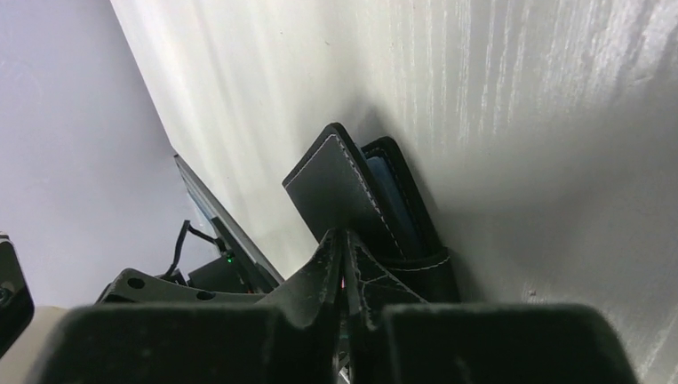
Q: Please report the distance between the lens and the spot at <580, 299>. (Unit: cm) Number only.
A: 8.6
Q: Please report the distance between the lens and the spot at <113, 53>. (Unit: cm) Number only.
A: 59.7
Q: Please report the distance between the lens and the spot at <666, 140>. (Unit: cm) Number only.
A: 6.0
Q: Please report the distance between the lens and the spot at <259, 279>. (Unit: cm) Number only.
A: 41.8
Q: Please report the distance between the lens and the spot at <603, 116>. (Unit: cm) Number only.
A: 6.7
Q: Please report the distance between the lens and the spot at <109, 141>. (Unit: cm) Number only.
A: 64.2
